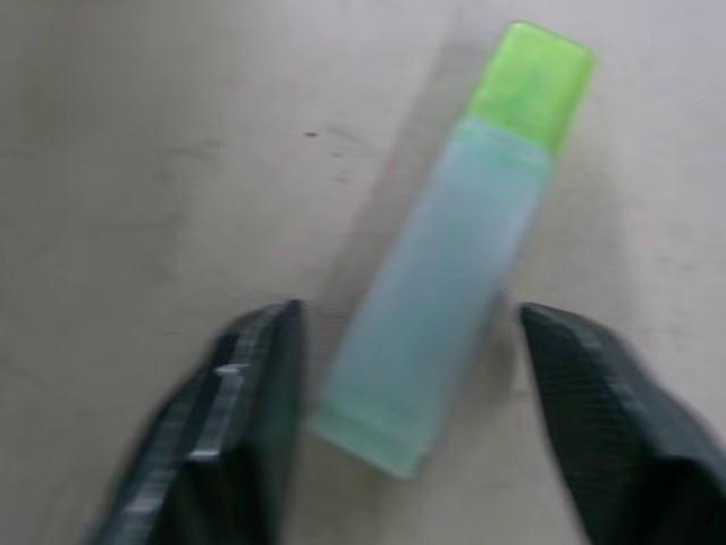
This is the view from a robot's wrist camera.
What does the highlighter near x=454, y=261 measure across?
2.5 cm

